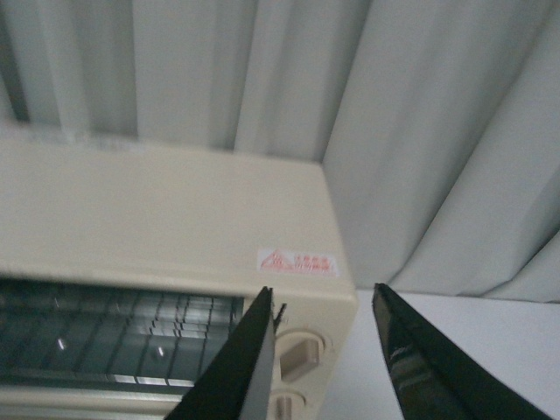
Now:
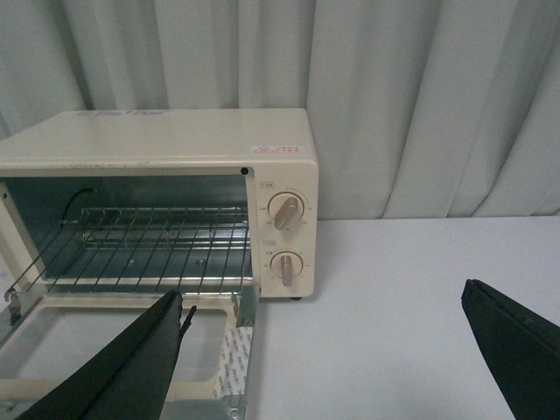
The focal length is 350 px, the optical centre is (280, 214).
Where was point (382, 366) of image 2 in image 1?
out of view
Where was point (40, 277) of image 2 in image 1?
out of view
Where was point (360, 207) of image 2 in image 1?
[363, 278]
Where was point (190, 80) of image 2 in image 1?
[172, 104]
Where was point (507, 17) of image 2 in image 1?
out of view
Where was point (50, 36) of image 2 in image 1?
out of view
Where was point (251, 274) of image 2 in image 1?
hidden
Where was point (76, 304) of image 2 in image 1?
out of view
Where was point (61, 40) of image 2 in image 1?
out of view
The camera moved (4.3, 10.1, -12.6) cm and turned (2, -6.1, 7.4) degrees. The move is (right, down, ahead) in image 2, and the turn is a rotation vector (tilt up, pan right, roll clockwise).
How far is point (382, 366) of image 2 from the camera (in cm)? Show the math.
Same point in image 1: out of view, so can't triangulate
Depth ≈ 37.1 cm
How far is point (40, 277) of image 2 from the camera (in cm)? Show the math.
Same point in image 1: out of view, so can't triangulate
Depth ≈ 40.4 cm
